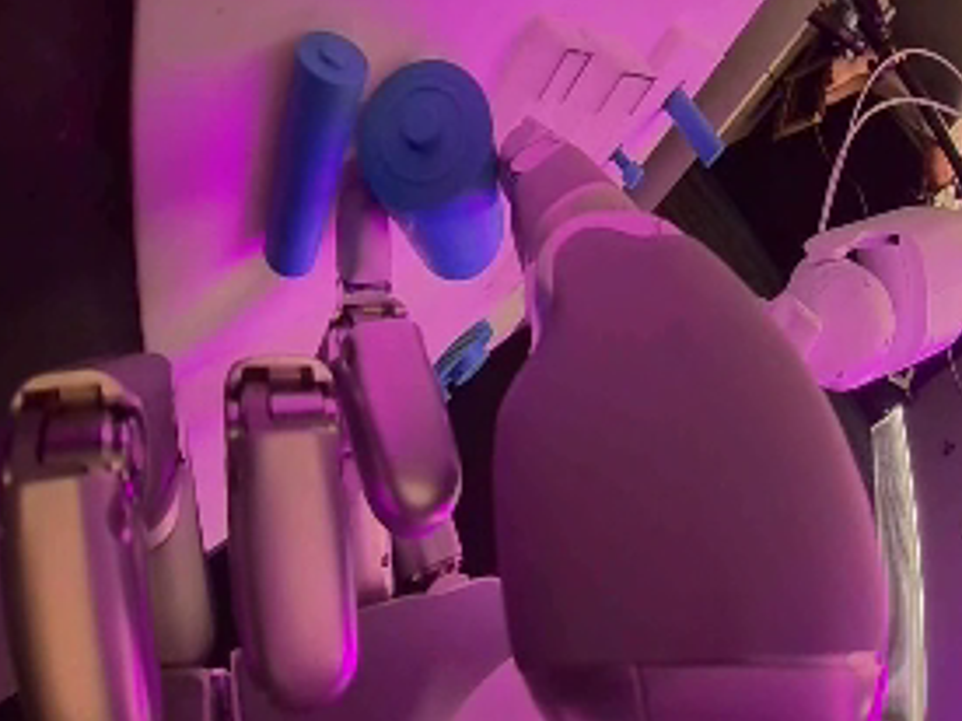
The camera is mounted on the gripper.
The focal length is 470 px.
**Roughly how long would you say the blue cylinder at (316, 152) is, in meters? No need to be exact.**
Somewhere around 0.05 m.

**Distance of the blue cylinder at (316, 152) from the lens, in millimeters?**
Depth: 89 mm.

